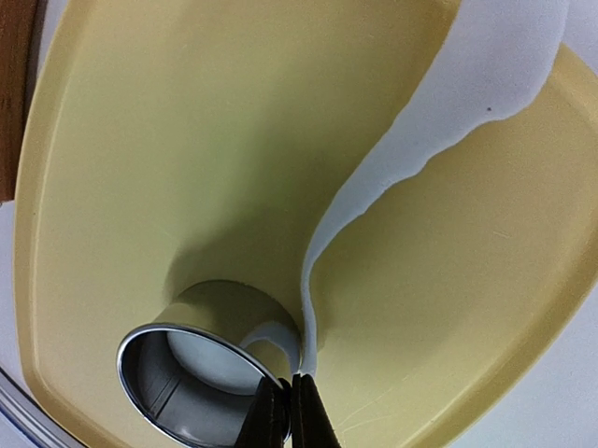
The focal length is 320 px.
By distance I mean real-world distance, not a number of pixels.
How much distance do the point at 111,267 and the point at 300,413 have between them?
0.319ft

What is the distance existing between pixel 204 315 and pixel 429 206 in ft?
0.25

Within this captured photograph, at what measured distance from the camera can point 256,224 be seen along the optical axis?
0.345 feet

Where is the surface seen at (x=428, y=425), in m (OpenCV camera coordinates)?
(0.062, 0.091, 0.118)

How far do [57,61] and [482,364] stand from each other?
210 mm

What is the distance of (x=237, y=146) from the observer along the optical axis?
0.325 feet

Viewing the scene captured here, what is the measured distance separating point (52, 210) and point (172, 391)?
0.315ft

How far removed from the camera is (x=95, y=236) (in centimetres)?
11.8

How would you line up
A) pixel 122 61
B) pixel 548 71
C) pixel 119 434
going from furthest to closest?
pixel 119 434 → pixel 122 61 → pixel 548 71

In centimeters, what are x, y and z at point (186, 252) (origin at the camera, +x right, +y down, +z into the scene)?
(-3.8, 1.0, 11.2)

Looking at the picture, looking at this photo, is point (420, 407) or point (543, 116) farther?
point (420, 407)

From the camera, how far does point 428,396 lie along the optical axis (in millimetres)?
113

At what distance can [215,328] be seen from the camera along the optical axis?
0.283 feet

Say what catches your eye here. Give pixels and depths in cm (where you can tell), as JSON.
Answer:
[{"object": "yellow cutting board", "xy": [140, 141], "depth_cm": 10.4}, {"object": "metal ring cutter", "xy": [149, 372]}, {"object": "round white dumpling wrapper", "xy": [201, 359], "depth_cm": 11.0}, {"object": "long white dough scrap", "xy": [373, 196], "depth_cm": 9.6}]

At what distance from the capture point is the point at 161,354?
0.353ft

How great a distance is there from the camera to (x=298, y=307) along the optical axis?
11.1cm

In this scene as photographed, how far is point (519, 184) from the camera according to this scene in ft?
0.28

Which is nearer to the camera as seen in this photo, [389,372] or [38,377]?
[389,372]
